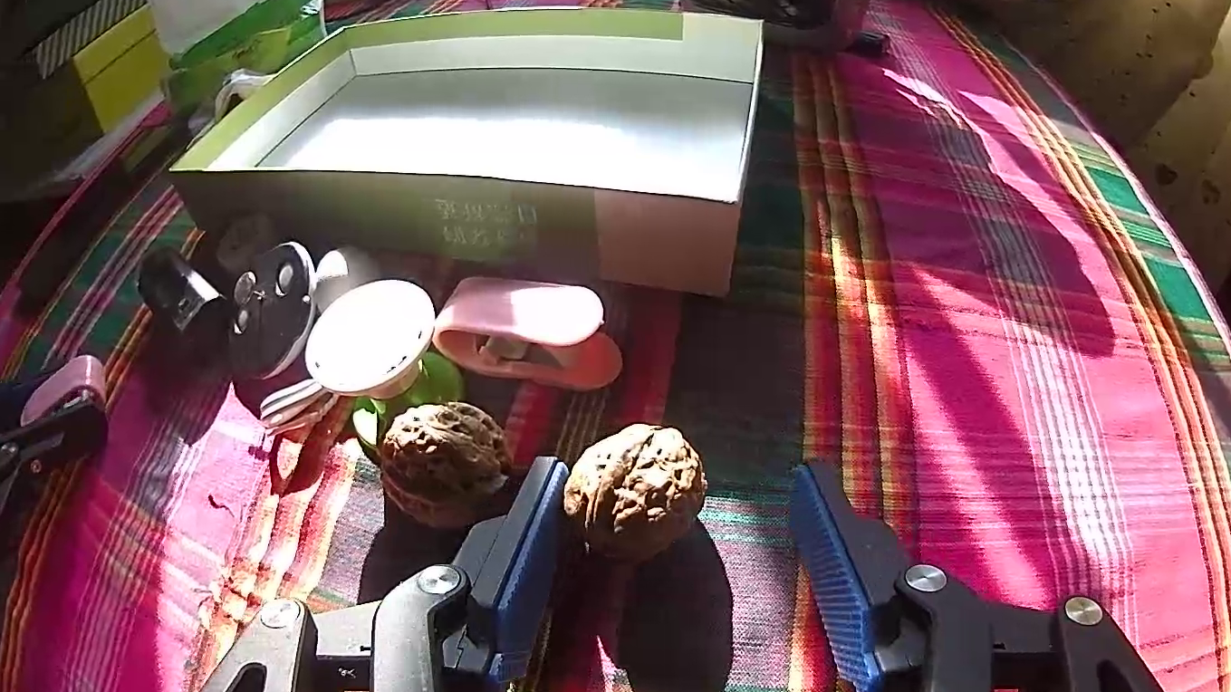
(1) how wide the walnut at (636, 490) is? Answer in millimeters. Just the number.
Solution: 28
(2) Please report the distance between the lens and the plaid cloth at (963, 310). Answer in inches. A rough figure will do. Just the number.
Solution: 7
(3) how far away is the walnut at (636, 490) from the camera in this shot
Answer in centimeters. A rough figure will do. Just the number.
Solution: 10
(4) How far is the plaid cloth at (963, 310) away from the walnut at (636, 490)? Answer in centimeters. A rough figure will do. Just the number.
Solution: 13
